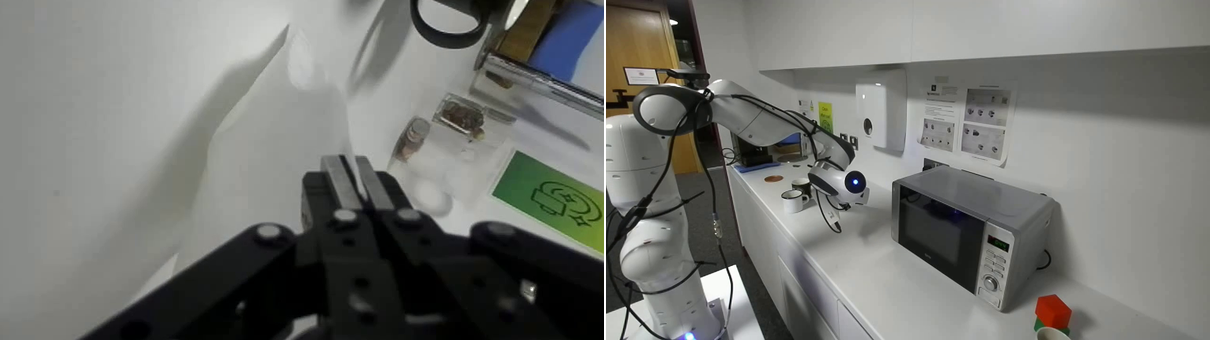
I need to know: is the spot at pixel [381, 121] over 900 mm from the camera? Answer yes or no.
no
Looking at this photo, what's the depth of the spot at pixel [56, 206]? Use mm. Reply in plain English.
The camera is 213 mm from the spot at pixel [56, 206].
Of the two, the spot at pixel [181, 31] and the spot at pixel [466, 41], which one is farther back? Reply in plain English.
My answer is the spot at pixel [466, 41].
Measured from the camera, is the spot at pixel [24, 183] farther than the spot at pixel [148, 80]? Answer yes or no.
no
